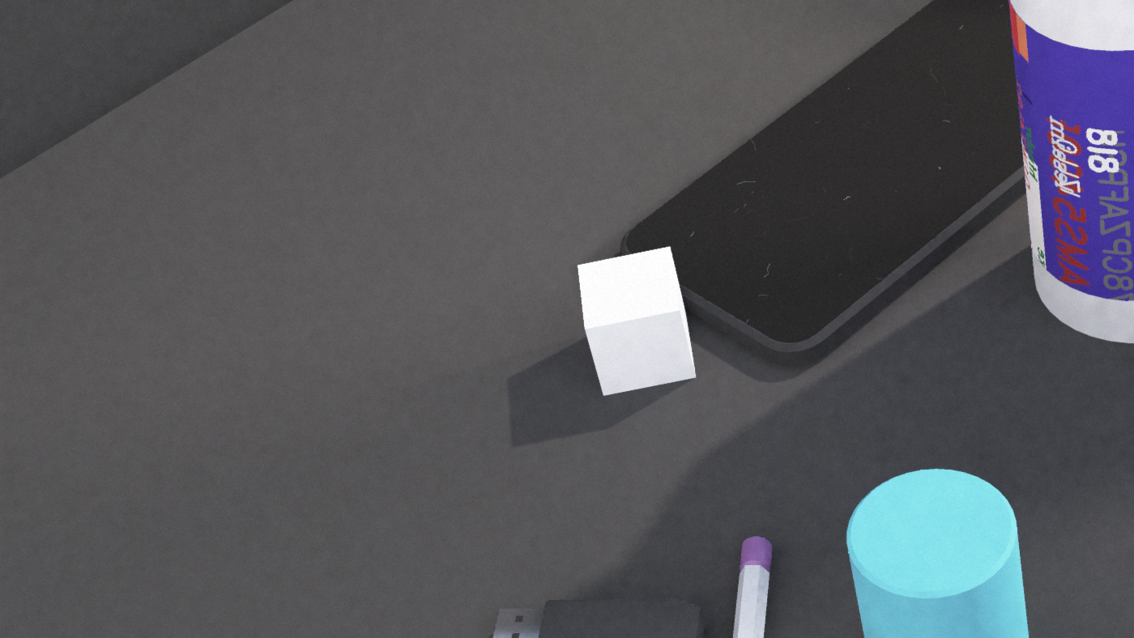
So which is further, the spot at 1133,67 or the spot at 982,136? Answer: The spot at 982,136
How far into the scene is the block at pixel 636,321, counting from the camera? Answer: 58.8 cm
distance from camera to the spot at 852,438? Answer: 57.6 cm
